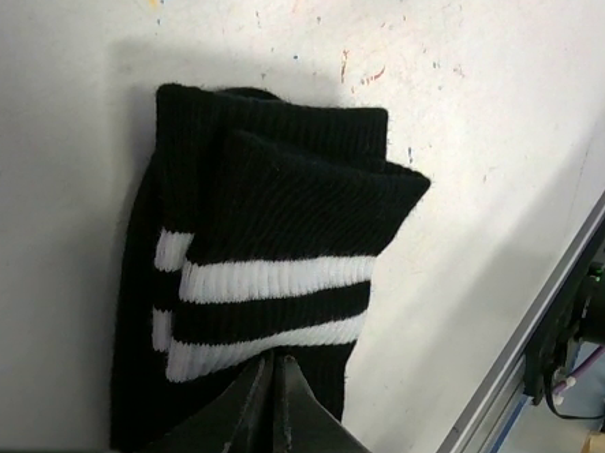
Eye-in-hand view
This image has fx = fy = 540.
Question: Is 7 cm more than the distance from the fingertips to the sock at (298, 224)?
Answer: Yes

